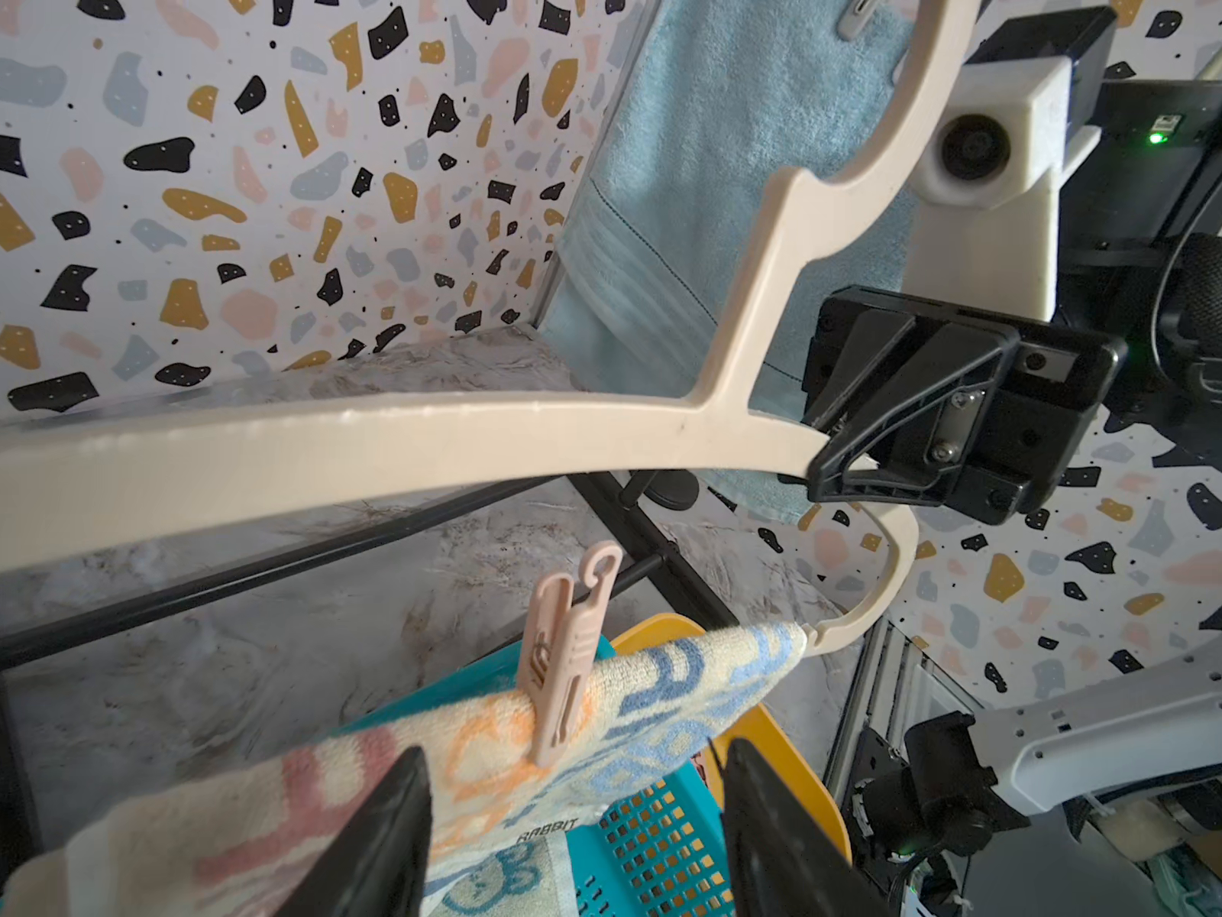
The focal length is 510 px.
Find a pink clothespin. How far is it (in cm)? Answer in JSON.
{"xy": [560, 641], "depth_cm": 14.5}
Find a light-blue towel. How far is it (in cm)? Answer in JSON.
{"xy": [753, 93], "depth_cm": 33.1}
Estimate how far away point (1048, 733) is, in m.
0.392
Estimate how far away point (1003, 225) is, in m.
0.171
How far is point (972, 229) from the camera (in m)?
0.178
